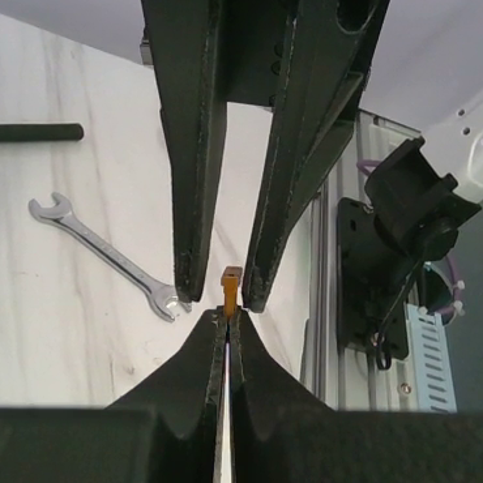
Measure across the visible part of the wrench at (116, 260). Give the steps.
Real span ≈ 14.3 cm
Edges: (50, 207), (173, 305)
Span in pixels = √((173 - 50)² + (305 - 207)²) = 157 px
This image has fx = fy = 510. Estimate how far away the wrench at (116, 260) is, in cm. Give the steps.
Distance = focal length × real span / span in pixels = 510 × 14.3 / 157 = 46.5 cm
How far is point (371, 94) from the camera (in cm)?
73.0
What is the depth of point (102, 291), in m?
0.427
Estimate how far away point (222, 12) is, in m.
0.140
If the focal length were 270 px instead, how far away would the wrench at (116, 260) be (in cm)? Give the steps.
Distance = focal length × real span / span in pixels = 270 × 14.3 / 157 = 24.6 cm
